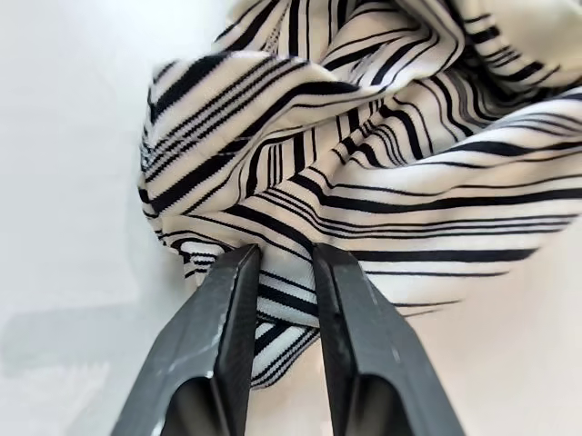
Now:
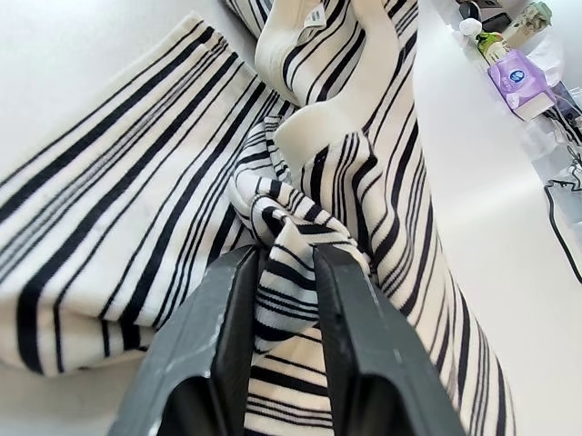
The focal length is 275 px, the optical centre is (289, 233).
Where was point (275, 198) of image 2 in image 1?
moved
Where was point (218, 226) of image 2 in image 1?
moved
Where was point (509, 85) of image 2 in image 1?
out of view
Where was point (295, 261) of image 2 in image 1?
moved
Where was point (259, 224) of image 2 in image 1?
moved
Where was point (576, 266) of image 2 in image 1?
out of view
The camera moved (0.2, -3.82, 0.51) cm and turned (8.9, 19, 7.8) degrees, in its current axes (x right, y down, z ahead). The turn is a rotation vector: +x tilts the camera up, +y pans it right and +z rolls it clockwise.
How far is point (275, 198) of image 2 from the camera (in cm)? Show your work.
In image 1: it moved, so can't triangulate
Depth ≈ 9.9 cm
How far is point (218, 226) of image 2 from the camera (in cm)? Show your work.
In image 1: it moved, so can't triangulate
Depth ≈ 10.4 cm
